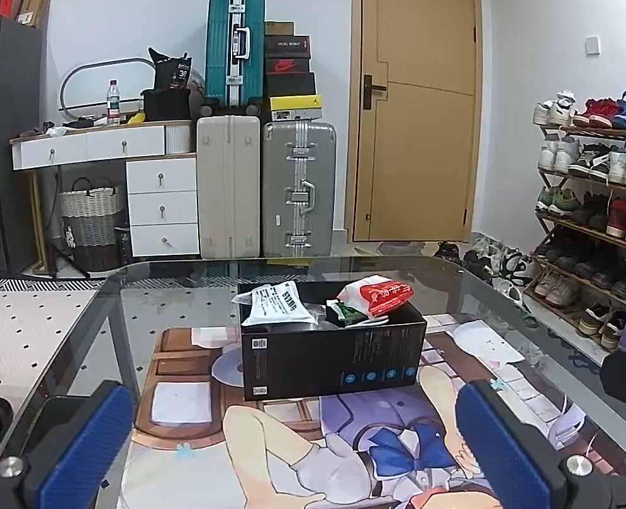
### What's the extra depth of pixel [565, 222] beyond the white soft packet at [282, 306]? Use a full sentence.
The front-to-back separation from the white soft packet at [282, 306] back to pixel [565, 222] is 1.1 metres.

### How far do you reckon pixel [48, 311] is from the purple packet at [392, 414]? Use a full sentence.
I can't find the purple packet in this picture.

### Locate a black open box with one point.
[336, 356]

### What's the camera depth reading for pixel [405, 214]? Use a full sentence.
Pixel [405, 214] sits 2.5 metres from the camera.

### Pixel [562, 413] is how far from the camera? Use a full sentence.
Pixel [562, 413] sits 0.3 metres from the camera.

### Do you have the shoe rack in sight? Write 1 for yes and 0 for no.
1

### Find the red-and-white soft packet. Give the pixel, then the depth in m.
[376, 295], 0.4 metres

